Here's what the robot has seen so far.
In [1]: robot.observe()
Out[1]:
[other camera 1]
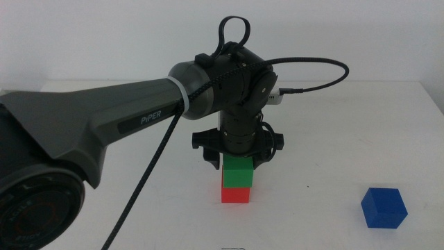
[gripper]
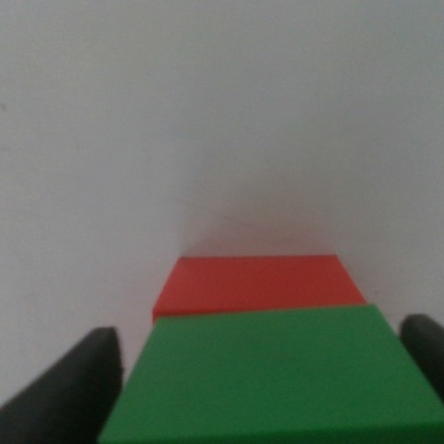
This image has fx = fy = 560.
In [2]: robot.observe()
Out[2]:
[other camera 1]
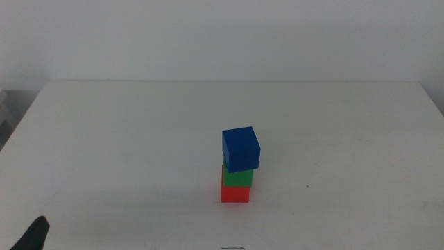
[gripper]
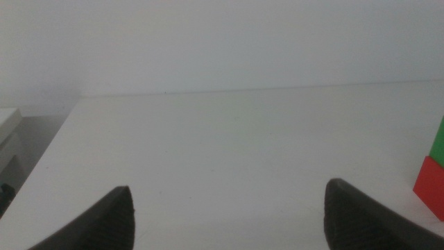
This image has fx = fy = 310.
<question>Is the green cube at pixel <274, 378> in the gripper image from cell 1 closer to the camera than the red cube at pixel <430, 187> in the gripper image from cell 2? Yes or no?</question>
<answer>Yes</answer>
